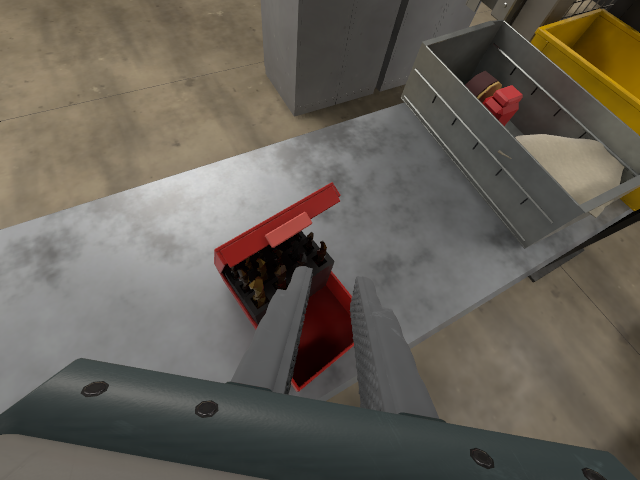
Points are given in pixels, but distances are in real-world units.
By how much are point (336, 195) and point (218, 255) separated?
112 mm

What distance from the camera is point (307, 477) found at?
0.178 ft

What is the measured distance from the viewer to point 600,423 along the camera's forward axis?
4.239ft

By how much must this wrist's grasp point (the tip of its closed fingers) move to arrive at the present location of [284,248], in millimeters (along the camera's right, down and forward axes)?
(-52, -22, 178)

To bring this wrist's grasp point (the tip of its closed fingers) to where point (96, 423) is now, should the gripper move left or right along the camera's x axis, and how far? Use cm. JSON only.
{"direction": "left", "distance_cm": 5.0}

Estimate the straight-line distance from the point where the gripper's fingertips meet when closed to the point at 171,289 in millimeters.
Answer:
298

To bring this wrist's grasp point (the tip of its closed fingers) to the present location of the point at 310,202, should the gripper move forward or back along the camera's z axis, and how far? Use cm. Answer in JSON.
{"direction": "forward", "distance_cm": 5.7}

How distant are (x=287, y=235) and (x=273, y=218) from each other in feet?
0.060

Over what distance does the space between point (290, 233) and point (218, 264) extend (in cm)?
9.0

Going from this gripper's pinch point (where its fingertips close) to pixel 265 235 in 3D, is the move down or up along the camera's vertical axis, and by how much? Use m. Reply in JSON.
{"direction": "up", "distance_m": 0.036}

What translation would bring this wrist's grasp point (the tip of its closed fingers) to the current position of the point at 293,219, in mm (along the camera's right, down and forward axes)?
(-29, -49, 45)

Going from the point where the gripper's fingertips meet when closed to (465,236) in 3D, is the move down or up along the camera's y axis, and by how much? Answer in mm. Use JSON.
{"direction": "up", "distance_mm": 38}

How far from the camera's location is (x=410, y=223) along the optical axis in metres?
0.504

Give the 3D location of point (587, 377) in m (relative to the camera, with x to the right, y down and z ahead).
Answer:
(1.196, 0.615, 1.373)

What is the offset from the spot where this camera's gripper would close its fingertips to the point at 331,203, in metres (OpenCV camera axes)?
(0.002, -0.064, 0.063)

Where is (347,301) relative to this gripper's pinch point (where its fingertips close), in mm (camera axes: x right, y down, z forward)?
(28, 48, 194)

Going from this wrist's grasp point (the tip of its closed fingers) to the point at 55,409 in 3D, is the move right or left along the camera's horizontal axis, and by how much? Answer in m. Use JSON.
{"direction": "left", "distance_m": 0.058}

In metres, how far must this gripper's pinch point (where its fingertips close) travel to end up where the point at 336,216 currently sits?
0.299

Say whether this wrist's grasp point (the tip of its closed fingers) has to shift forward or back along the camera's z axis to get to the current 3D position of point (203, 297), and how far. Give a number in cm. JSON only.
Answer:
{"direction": "forward", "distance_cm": 21.0}

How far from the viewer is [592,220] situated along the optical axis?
54.8cm
